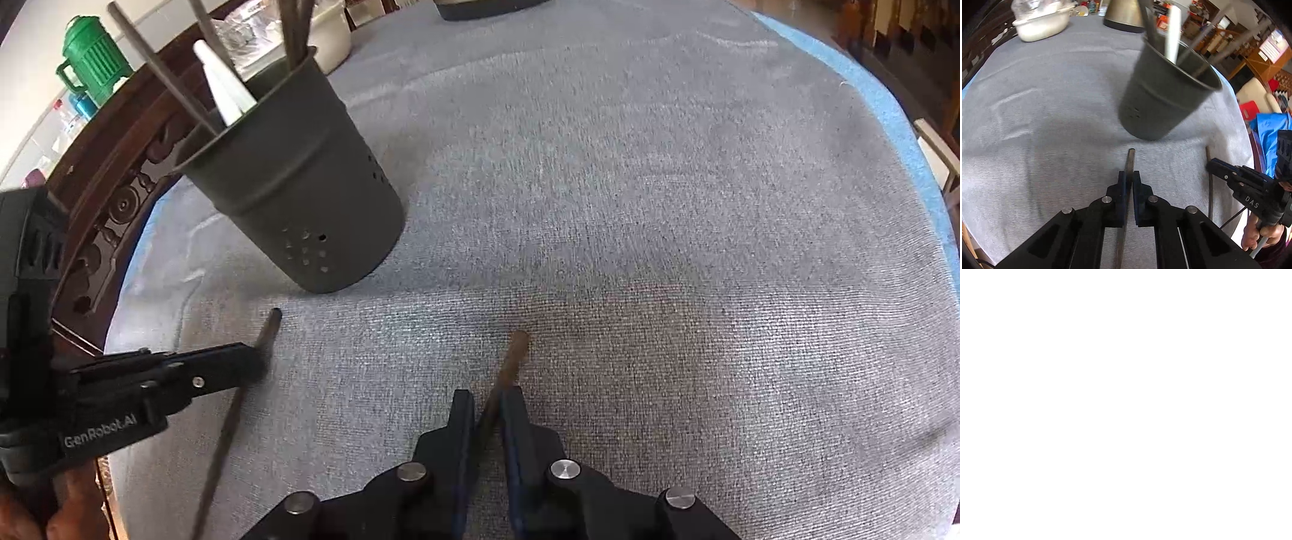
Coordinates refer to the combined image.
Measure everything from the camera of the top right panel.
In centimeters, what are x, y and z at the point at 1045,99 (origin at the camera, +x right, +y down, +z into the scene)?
(-10.1, -5.2, 12.7)

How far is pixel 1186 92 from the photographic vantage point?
6.8 centimetres

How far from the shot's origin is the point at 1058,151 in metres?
0.112

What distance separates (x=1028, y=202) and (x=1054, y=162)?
0.051 meters

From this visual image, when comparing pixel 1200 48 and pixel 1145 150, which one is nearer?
pixel 1145 150

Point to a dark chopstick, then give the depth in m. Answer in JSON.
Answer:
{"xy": [1131, 159], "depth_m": 0.128}

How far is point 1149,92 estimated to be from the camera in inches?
3.19

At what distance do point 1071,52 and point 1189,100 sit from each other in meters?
0.223

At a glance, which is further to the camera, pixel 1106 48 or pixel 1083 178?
pixel 1106 48

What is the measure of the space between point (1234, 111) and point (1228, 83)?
0.167 m

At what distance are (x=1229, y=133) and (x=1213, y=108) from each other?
6.6 cm

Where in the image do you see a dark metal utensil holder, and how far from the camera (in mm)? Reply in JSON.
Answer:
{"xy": [1164, 97], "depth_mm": 78}

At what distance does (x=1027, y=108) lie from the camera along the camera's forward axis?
116 millimetres

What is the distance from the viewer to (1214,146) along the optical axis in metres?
0.177

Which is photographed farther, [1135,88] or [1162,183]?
[1162,183]

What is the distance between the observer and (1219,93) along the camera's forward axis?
0.267 meters

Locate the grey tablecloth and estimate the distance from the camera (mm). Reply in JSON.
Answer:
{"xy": [1044, 124], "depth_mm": 117}

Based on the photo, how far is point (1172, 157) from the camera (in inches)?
5.67

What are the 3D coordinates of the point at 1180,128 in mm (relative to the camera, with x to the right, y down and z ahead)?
(74, -19, 165)

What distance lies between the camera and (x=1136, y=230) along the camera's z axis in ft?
0.341
